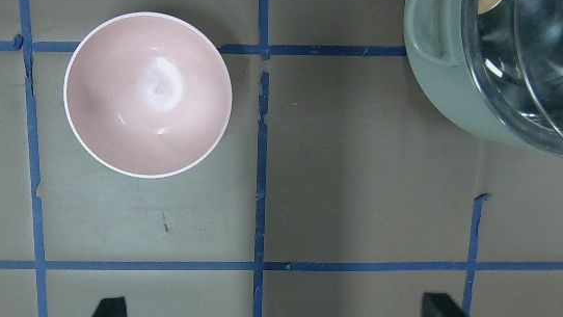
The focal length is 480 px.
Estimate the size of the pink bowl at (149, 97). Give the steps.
Actual span ≈ 14.9 cm
Edge pixels: (63, 95), (231, 95)
Apparent span = 231 - 63 = 168 px
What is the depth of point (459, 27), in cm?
37.8
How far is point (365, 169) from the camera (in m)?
0.507
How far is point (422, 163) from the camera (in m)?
0.506
